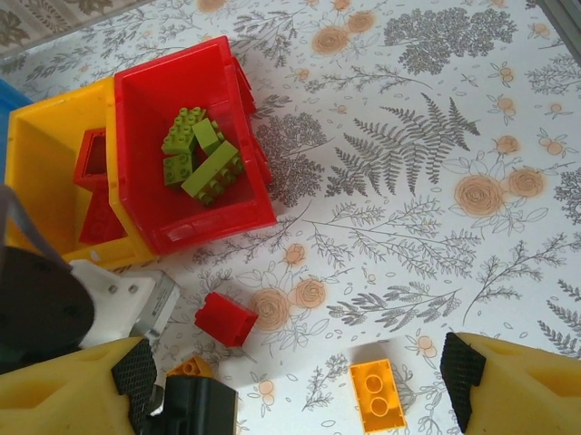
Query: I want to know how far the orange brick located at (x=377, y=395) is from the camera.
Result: approx. 267 mm
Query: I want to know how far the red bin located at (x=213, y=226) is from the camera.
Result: approx. 320 mm
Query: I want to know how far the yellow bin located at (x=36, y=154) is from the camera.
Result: approx. 366 mm
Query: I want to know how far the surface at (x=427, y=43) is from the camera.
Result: approx. 377 mm
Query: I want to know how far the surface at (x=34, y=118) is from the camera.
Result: approx. 364 mm
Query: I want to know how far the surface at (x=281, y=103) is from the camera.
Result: approx. 391 mm
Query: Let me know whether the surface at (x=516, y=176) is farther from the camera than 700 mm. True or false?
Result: false
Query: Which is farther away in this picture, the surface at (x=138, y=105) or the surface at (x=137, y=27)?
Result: the surface at (x=137, y=27)
